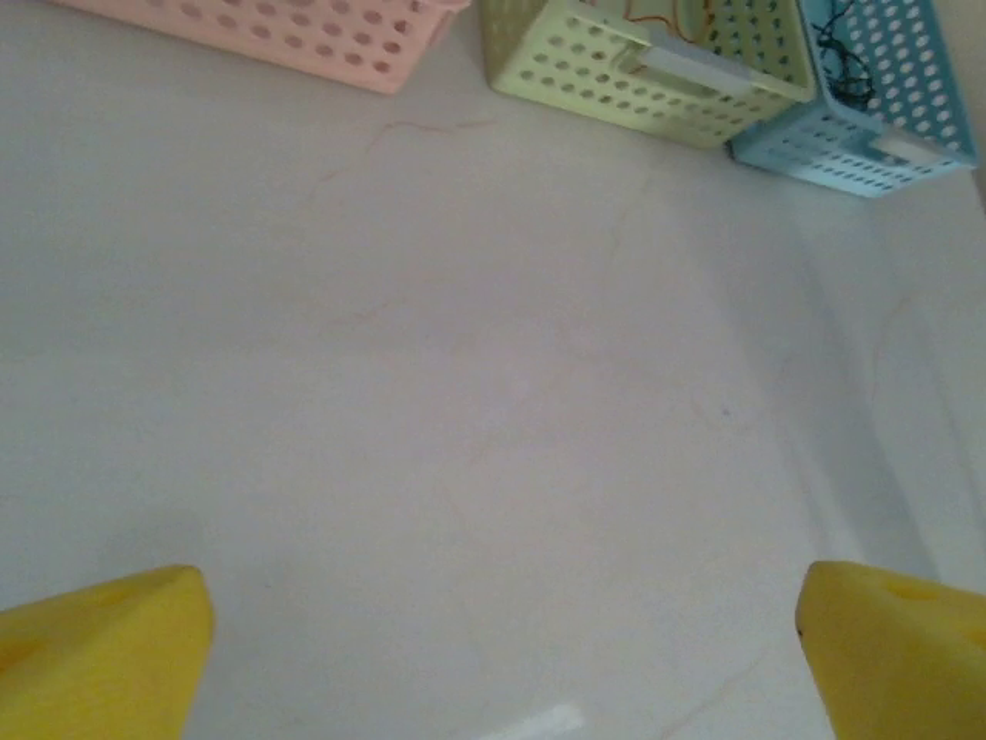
In the gripper frame, how far must I translate up or down so I'm aligned with the pink basket @ (358, 42), in mm?
Answer: Offset is 88 mm up.
To point my fingers straight at the green basket @ (573, 54), up or down in my image?
Answer: Nudge it up.
I need to line up with the pink basket @ (358, 42). How far sideways, in mm?
Answer: It's 69 mm left.
How far left or right of the fingertips is the green basket @ (573, 54), in mm?
Answer: I'd say 41 mm right.
Estimate depth: the green basket @ (573, 54). Report lengths in mm.
Answer: 335 mm from the camera.
how far forward along the gripper's pointing direction is the pink basket @ (358, 42) relative to the finger tips
Report lengths in mm.
Answer: 258 mm forward.
